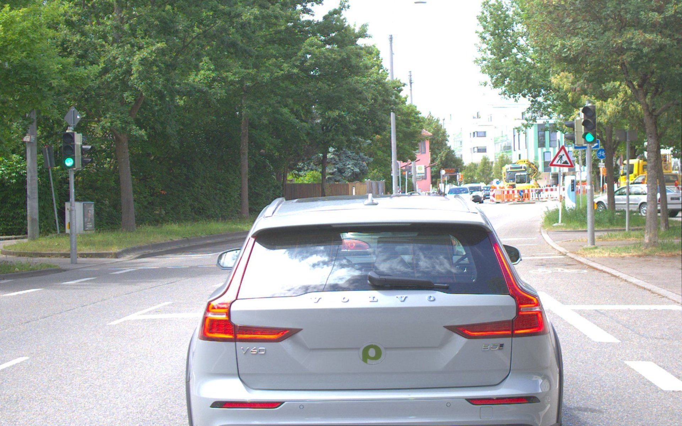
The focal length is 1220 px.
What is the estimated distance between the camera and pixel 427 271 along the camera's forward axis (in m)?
7.10

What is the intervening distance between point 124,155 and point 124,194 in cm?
169

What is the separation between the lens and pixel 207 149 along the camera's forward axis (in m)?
53.4

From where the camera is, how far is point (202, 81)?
4222cm

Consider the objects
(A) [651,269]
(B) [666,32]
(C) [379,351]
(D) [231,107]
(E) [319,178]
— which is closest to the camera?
(C) [379,351]

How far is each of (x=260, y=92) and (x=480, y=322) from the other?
143ft

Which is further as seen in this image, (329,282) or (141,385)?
(141,385)

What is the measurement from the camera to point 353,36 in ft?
165

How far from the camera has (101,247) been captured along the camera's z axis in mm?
32816

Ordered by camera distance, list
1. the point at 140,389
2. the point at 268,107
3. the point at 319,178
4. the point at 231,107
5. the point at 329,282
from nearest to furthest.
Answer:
1. the point at 329,282
2. the point at 140,389
3. the point at 268,107
4. the point at 231,107
5. the point at 319,178

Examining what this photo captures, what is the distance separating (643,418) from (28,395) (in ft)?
15.7

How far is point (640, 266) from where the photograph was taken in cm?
2197

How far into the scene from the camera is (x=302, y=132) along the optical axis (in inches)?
2345

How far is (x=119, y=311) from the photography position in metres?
17.1

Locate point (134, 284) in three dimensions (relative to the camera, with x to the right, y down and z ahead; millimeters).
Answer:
(-3800, 1396, 22655)

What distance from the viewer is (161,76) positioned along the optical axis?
1321 inches

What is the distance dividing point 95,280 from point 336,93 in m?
25.3

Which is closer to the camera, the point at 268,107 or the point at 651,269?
the point at 651,269

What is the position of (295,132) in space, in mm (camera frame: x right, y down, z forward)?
(-2273, -3951, 63450)

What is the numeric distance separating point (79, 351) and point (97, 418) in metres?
4.09

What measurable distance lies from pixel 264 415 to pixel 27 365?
681 cm

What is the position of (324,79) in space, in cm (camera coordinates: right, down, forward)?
(-57, -533, 5065)

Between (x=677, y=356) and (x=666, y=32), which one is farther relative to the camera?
(x=666, y=32)
